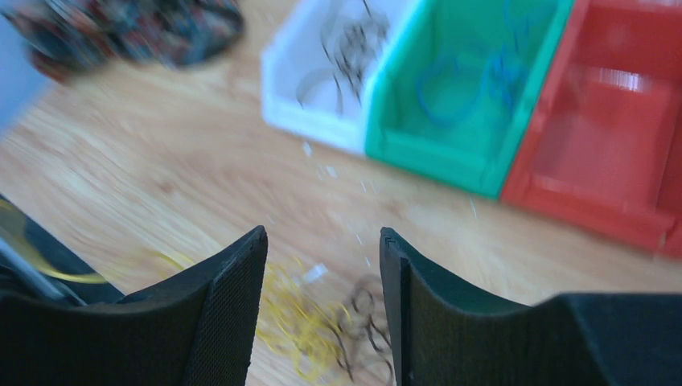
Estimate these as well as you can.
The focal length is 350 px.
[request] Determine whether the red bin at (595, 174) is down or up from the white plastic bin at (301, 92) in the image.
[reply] Down
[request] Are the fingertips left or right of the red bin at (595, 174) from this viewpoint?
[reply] Left
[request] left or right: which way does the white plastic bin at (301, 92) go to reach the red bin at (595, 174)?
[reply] Right
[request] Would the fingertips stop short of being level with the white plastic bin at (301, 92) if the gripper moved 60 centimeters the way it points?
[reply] No
